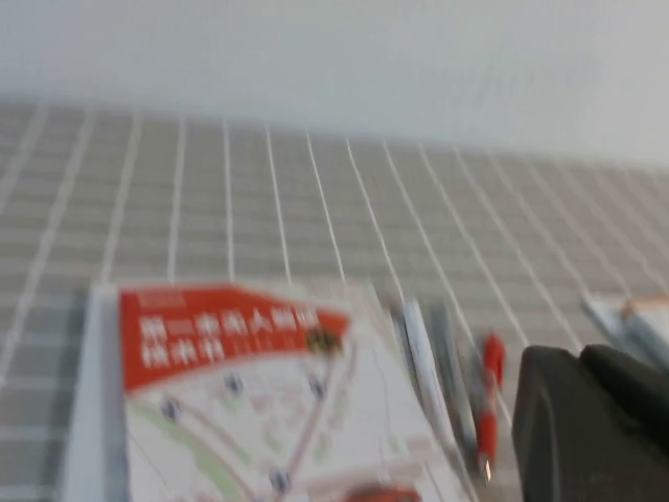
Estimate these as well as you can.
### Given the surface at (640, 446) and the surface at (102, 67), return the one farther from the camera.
The surface at (102, 67)

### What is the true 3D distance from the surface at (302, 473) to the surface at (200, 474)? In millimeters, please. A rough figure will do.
53 mm

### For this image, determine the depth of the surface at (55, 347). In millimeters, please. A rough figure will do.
420 mm

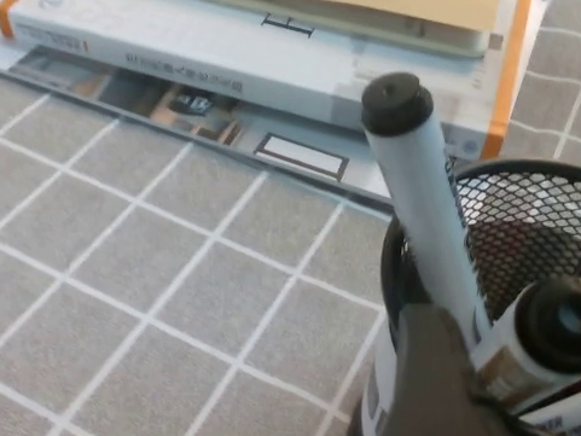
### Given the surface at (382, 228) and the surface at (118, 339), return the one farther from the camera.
The surface at (382, 228)

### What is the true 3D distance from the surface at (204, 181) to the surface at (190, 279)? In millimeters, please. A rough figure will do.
55 mm

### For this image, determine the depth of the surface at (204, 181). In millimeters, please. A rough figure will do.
326 mm

